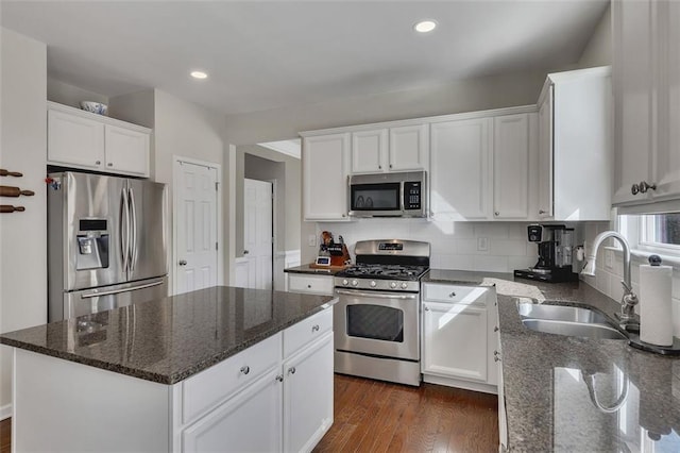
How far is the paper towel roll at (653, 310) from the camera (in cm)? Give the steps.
Endpoints: (654, 265), (656, 346)
True size ≈ 26.8 cm
Apparent size = √((656 - 654)² + (346 - 265)²) = 81 px
Focal length ≈ 360 px
Depth = focal length × true size / apparent size = 360 × 26.8 / 81 = 119.1 cm
